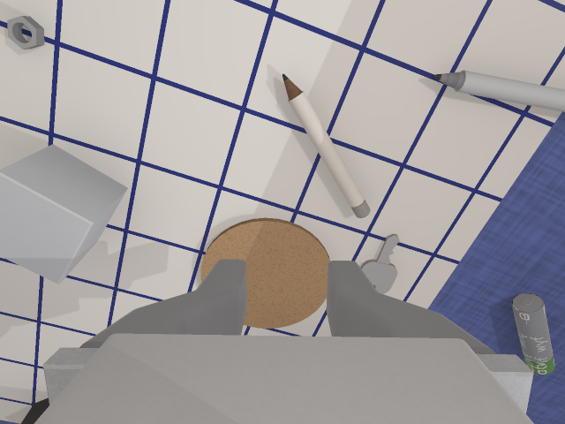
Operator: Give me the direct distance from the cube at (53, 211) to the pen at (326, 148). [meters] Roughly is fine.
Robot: 0.14
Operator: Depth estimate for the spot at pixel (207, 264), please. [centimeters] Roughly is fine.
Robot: 23
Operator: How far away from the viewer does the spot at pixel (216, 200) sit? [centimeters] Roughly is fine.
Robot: 22
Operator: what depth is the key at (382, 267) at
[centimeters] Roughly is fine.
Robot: 23
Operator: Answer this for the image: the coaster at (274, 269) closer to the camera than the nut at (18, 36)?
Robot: No
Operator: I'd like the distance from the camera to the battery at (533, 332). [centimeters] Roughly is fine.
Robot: 24
